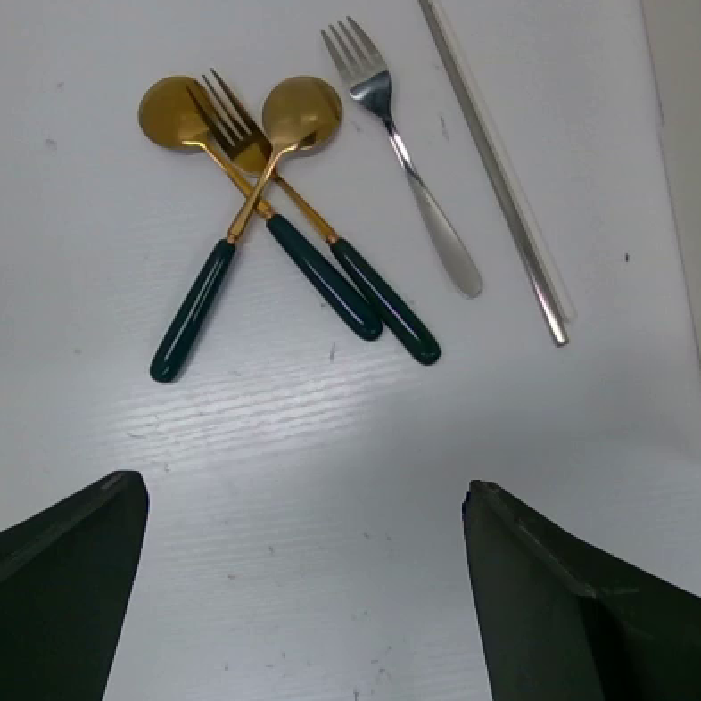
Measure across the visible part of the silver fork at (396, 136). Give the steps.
Actual span ≈ 16.4 cm
Endpoints: (339, 21), (475, 294)
Span in pixels = √((475 - 339)² + (294 - 21)²) = 305 px
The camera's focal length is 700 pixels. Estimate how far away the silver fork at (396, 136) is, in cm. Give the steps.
Distance from the camera = focal length × actual span / span in pixels = 700 × 16.4 / 305 = 37.6 cm
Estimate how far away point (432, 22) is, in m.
0.369
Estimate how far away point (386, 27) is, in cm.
37.2
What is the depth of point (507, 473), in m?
0.368
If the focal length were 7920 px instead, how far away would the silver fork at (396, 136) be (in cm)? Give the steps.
Distance from the camera = focal length × actual span / span in pixels = 7920 × 16.4 / 305 = 425.9 cm
